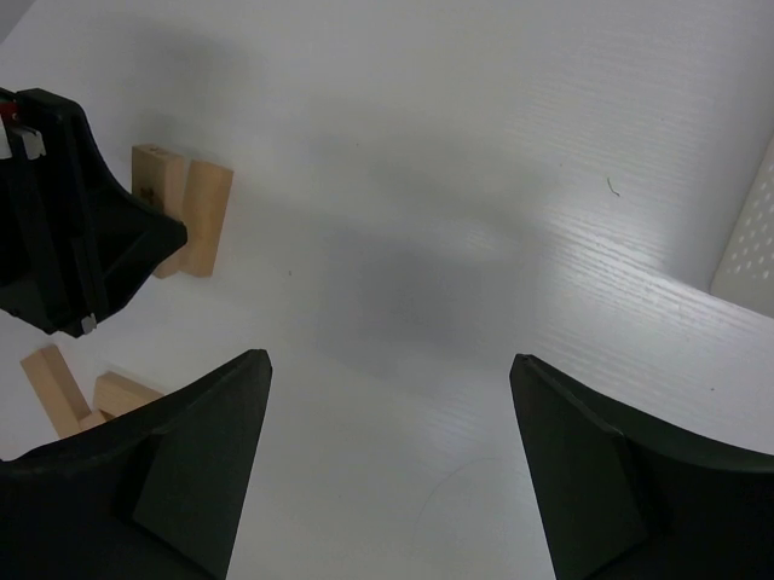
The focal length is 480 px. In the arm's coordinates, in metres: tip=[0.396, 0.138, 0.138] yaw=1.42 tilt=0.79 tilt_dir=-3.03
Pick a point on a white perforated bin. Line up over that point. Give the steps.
White perforated bin: at (743, 283)
Where the gripper would land: (451, 306)
Offset right in the picture ≈ 0.144 m
Offset up in the picture ≈ 0.019 m
Picture right, in the arm's axes = (cos(yaw), sin(yaw)) = (cos(1.42), sin(1.42)) = (0.150, 0.989)
Picture up, in the arm's axes = (-sin(yaw), cos(yaw)) = (-0.989, 0.150)
Move = offset right × picture right + offset up × picture up = 0.144 × (0.150, 0.989) + 0.019 × (-0.989, 0.150) = (0.003, 0.145) m
Target = tip + move = (0.396, 0.138) + (0.003, 0.145) = (0.399, 0.283) m
Distance to move = √(0.003² + 0.145²) = 0.145 m
Already lined up (within 0.02 m)? 0.145 ≥ 0.02, so no
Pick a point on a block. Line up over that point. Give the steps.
Block: at (50, 375)
Where the gripper would land: (451, 306)
Offset right in the picture ≈ -0.308 m
Offset up in the picture ≈ -0.061 m
Picture right, in the arm's axes = (cos(yaw), sin(yaw)) = (cos(1.42), sin(1.42)) = (0.150, 0.989)
Picture up, in the arm's axes = (-sin(yaw), cos(yaw)) = (-0.989, 0.150)
Move = offset right × picture right + offset up × picture up = -0.308 × (0.150, 0.989) + (-0.061) × (-0.989, 0.150) = (0.014, -0.314) m
Target = tip + move = (0.396, 0.138) + (0.014, -0.314) = (0.410, -0.176) m
Distance to move = √(0.014² + (-0.314)²) = 0.314 m
Already lined up (within 0.02 m)? 0.314 ≥ 0.02, so no
